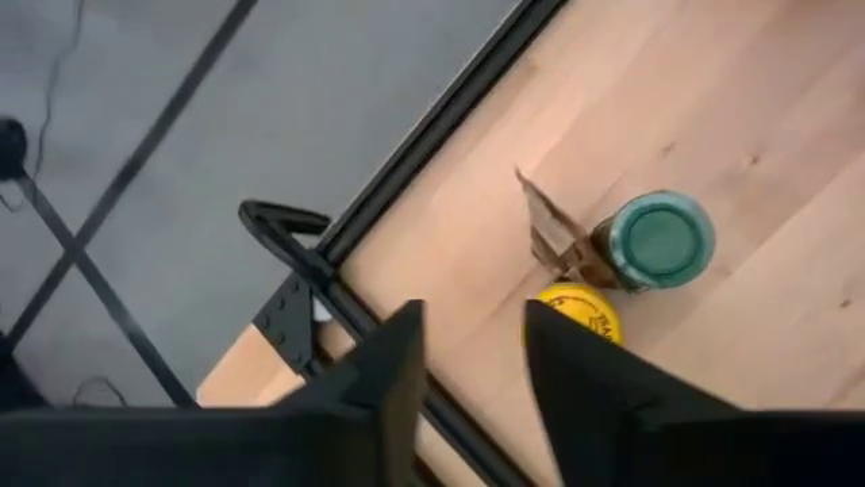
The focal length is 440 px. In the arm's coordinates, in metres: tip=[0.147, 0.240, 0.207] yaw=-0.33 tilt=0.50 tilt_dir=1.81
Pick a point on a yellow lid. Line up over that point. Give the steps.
Yellow lid: pixel (575, 299)
Spot straight below the gripper: (536, 293)
Gap right in the picture ~ 0.026 m
Gap up in the picture ~ 0.001 m
Picture right, in the arm's axes = (cos(yaw), sin(yaw)) = (cos(-0.33), sin(-0.33)) = (0.946, -0.324)
Picture up, in the arm's axes = (-sin(yaw), cos(yaw)) = (0.324, 0.946)
Move = gap right * picture right + gap up * picture up = 0.026 * (0.946, -0.324) + 0.001 * (0.324, 0.946) = (0.025, -0.007) m
New position = tip + move = (0.147, 0.240) + (0.025, -0.007) = (0.172, 0.233) m
Length of the move = sqrt(0.025**2 + (-0.007)**2) = 0.026 m
Lined up to begin with (within 0.02 m)? 0.026 >= 0.02, so no
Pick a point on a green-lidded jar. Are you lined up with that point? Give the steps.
Green-lidded jar: pixel (653, 241)
Spot straight below the gripper: (536, 293)
Gap right in the picture ~ 0.060 m
Gap up in the picture ~ 0.028 m
Picture right, in the arm's axes = (cos(yaw), sin(yaw)) = (cos(-0.33), sin(-0.33)) = (0.946, -0.324)
Picture up, in the arm's axes = (-sin(yaw), cos(yaw)) = (0.324, 0.946)
Move = gap right * picture right + gap up * picture up = 0.060 * (0.946, -0.324) + 0.028 * (0.324, 0.946) = (0.066, 0.007) m
New position = tip + move = (0.147, 0.240) + (0.066, 0.007) = (0.213, 0.247) m
Length of the move = sqrt(0.066**2 + 0.007**2) = 0.066 m
Lined up (within 0.02 m)? 0.066 >= 0.02, so no
